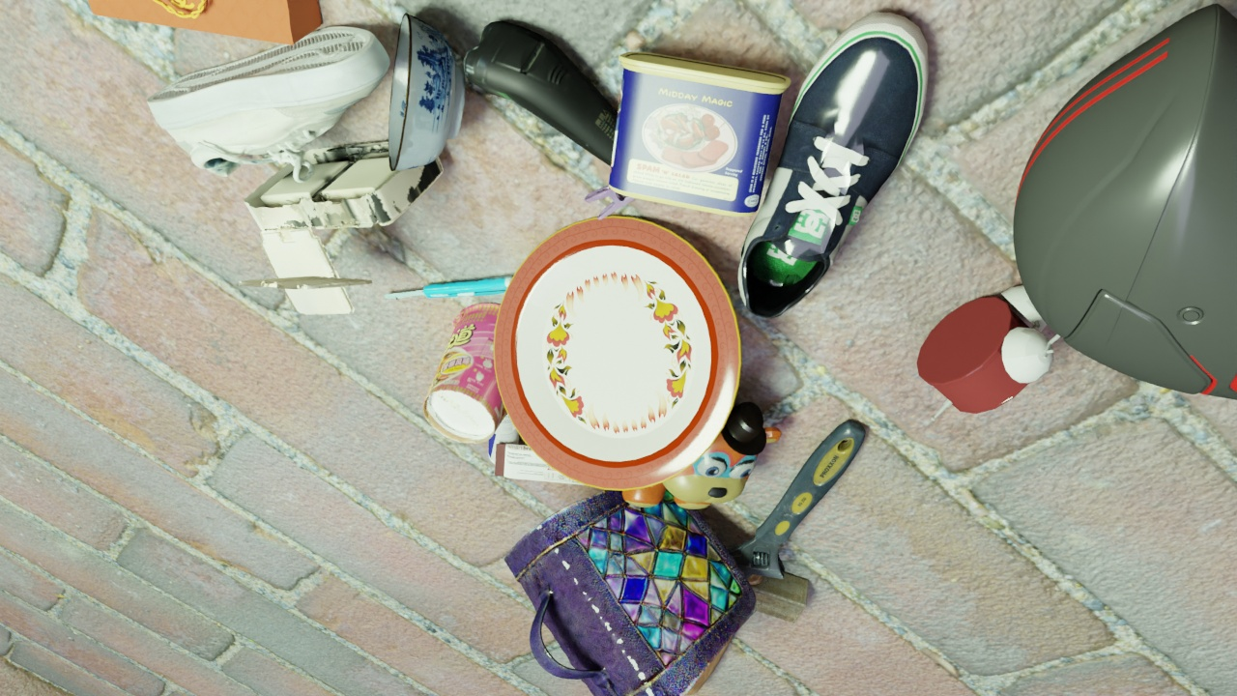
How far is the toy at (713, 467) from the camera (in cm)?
84.2
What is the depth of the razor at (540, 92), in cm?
66.1
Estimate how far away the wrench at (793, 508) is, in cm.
89.8
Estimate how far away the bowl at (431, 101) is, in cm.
65.6
